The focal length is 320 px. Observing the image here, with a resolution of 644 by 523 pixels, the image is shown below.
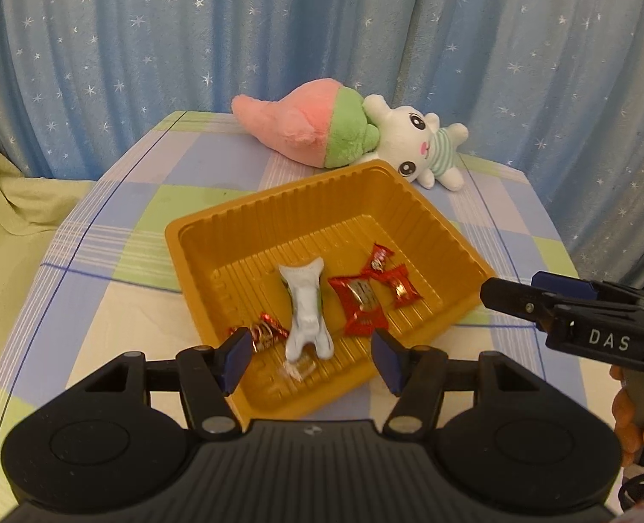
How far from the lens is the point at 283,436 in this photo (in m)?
0.057

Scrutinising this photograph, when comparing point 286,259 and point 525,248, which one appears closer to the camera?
point 286,259

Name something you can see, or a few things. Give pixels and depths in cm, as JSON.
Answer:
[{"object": "orange tray", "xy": [252, 204], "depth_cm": 31.7}, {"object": "large red candy", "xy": [360, 304], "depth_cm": 29.6}, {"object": "white snack packet", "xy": [305, 306], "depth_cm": 29.3}]

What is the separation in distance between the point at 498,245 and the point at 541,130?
0.481 m

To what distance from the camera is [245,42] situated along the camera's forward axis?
52.4 centimetres

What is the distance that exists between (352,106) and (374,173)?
118 millimetres

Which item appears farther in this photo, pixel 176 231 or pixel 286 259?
pixel 286 259

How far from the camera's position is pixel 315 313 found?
11.44 inches

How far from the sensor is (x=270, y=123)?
43.2cm

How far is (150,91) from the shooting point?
1.990 ft

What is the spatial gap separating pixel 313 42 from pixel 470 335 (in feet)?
2.089

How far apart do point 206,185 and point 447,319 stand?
0.363 m

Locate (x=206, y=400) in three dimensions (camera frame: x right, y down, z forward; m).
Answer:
(-0.028, 0.034, 0.069)

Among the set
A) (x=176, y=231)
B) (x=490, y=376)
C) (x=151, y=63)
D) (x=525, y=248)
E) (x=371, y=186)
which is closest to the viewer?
(x=490, y=376)

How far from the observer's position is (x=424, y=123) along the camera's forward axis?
0.430 m

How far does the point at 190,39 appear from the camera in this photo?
19.88 inches

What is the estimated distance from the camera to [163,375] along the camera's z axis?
0.086 m

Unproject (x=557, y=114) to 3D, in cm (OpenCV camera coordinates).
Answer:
(60.0, -36.9, 57.8)
